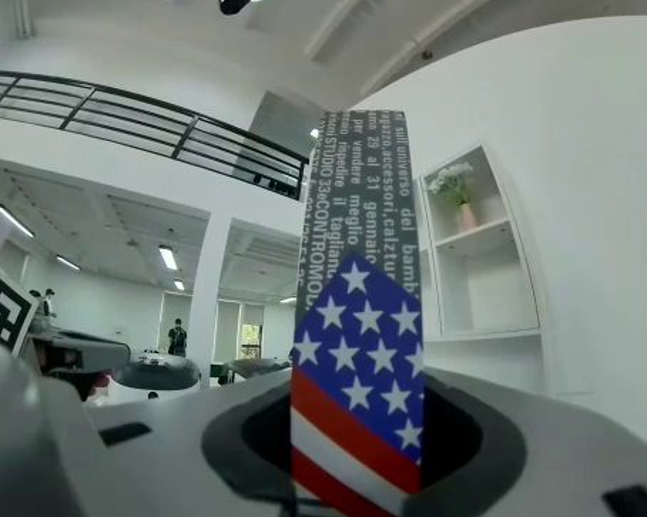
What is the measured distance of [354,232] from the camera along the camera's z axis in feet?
0.264

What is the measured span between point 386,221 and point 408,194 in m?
0.017

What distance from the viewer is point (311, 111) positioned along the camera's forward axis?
3.410 metres

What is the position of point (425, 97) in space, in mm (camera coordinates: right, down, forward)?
(634, -1093, 1139)

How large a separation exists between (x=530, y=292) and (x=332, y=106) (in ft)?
13.460

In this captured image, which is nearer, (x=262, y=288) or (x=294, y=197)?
(x=294, y=197)

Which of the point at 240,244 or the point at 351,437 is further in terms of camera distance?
the point at 240,244

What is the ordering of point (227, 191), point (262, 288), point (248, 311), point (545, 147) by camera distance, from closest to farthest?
point (545, 147) < point (227, 191) < point (262, 288) < point (248, 311)

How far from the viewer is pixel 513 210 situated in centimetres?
45.1

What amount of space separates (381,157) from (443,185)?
2.423 ft

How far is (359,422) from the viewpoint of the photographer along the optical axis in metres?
0.059

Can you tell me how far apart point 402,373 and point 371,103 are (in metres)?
2.349

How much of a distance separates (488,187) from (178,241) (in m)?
3.655

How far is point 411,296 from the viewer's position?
0.069 metres

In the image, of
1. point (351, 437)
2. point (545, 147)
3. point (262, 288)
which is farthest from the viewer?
point (262, 288)

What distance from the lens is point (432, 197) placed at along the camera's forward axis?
74.0 centimetres

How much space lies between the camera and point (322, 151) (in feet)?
0.317

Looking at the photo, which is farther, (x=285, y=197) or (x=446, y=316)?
(x=285, y=197)

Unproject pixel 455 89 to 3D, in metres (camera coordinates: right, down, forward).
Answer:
(0.729, -1.023, 0.927)

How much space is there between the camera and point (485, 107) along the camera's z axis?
2.429ft

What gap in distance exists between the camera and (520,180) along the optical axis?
57.7 centimetres

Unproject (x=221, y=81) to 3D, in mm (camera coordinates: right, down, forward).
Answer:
(-1672, -2677, 2722)

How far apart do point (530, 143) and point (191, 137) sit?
2992 mm
